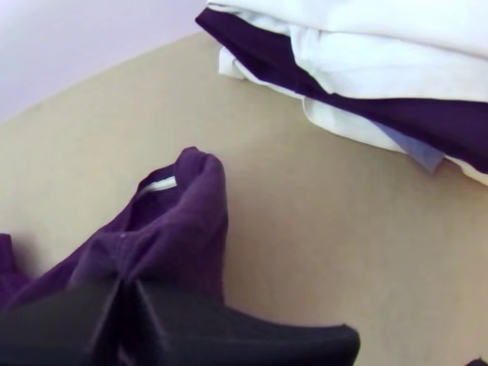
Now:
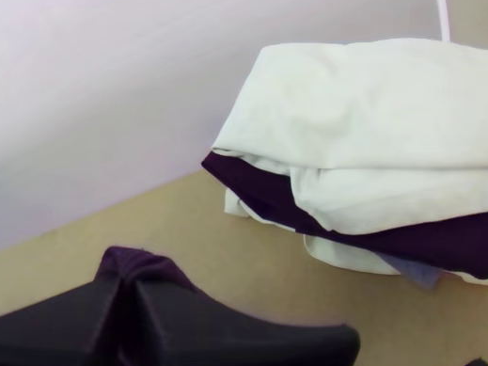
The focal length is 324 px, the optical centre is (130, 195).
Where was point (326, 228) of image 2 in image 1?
[327, 90]
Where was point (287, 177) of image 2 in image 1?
[286, 36]
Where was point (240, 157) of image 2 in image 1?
[236, 14]
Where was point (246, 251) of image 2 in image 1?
[242, 113]
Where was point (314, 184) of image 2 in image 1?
[315, 45]
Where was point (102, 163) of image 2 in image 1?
[85, 33]
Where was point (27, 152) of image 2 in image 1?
[7, 29]
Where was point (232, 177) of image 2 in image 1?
[228, 33]
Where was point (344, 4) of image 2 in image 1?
out of view
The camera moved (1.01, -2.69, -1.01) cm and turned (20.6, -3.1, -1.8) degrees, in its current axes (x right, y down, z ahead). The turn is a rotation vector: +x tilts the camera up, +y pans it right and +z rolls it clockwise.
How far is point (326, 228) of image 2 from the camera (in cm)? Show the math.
Match in image 1: (327, 90)
Lens distortion: too large to triangulate
Depth by eye ≈ 23.1 cm
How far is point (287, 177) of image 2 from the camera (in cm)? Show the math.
Match in image 1: (286, 36)
Lens distortion: too large to triangulate
Depth by eye ≈ 25.7 cm
